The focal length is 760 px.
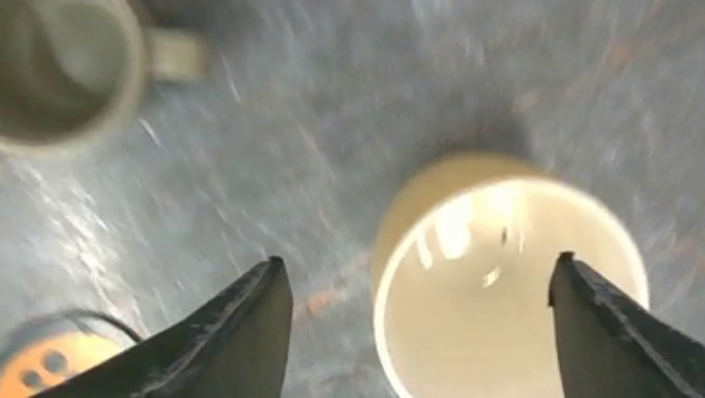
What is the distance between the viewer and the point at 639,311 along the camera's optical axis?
11.0cm

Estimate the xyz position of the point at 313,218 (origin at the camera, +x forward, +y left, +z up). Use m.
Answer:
(0.314, 0.015, -0.008)

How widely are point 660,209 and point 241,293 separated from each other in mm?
243

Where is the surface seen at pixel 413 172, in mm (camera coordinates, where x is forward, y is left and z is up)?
(311, -26, 11)

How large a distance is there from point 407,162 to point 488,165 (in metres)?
0.045

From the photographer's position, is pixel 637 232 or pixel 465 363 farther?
pixel 637 232

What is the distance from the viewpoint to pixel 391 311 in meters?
0.222

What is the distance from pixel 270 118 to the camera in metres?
0.305

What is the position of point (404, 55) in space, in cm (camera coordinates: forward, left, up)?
(30.0, -2.1, 5.7)

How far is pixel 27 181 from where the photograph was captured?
309 mm

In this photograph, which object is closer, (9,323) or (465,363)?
(465,363)

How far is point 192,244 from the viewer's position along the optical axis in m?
0.315

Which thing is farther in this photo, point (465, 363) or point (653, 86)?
point (653, 86)

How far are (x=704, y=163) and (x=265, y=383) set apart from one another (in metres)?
0.252

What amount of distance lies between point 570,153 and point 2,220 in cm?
23.0

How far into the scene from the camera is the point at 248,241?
31.5 centimetres

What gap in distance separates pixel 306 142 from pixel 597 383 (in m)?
0.211

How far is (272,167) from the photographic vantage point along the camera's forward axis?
0.309m

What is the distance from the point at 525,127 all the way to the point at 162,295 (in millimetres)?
164

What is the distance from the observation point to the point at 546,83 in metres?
0.304

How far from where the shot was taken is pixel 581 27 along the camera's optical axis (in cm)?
29.9
